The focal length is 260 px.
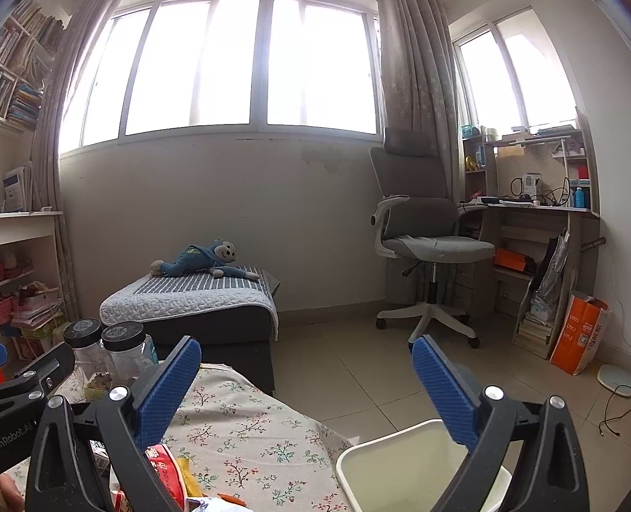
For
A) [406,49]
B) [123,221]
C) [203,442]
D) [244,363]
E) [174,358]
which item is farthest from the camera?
[406,49]

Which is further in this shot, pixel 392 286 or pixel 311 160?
pixel 392 286

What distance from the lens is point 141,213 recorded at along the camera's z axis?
3.635 ft

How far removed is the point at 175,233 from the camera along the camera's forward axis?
1178 millimetres

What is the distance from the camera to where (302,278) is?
55.45 inches

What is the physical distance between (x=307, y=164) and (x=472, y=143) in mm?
1199

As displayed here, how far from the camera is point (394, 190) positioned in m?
1.29

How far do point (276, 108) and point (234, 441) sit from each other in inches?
58.07

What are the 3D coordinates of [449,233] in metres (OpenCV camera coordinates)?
(0.781, -0.135, 1.383)

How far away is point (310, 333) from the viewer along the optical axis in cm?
130.3

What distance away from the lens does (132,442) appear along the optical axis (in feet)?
0.13

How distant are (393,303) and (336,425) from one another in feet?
3.21

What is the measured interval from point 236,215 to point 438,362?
1.28 meters

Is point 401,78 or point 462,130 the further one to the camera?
point 462,130

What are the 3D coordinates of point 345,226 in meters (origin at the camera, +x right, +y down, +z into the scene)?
(0.168, -0.162, 1.444)

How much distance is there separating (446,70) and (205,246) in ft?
6.10

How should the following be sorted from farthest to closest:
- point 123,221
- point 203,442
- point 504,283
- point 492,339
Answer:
1. point 504,283
2. point 123,221
3. point 492,339
4. point 203,442

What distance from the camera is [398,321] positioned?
130.8 centimetres

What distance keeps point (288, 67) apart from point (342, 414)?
67.91 inches

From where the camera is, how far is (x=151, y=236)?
3.738ft

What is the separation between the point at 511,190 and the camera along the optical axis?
125.1 centimetres

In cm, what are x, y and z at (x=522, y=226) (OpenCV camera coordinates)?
(124.4, -18.7, 120.7)
